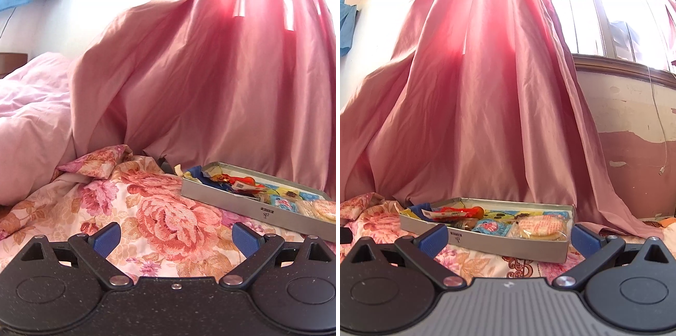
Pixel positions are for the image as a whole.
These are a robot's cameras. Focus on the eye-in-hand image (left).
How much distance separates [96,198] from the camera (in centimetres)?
36.2

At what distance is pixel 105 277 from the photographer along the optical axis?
0.06 metres

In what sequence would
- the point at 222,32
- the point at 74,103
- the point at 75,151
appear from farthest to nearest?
the point at 222,32, the point at 75,151, the point at 74,103

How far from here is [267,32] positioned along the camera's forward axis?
1.282 ft

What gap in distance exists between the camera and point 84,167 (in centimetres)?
38.1

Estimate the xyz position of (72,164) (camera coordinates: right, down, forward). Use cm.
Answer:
(-20.4, -0.9, 37.8)

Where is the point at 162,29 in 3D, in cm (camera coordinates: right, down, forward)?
(-2.0, -38.9, 43.9)

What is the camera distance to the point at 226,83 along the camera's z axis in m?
0.51

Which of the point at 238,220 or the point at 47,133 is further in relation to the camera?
the point at 47,133

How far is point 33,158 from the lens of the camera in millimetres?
320

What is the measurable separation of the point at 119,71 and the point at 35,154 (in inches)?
11.07

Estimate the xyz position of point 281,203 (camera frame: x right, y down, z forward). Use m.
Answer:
(0.210, 0.065, 0.311)

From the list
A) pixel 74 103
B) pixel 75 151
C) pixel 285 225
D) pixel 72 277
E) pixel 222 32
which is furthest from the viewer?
pixel 222 32

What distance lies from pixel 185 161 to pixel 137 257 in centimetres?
35.5

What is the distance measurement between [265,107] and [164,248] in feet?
1.46

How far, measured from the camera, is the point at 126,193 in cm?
35.4

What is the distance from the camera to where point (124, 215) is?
0.33 meters

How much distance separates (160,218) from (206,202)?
0.09 meters

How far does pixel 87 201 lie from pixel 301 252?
0.36 meters

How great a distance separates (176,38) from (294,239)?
1.638ft

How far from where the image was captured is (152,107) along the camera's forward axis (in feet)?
1.58

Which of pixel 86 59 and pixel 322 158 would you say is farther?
pixel 322 158

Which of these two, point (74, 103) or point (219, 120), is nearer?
point (74, 103)
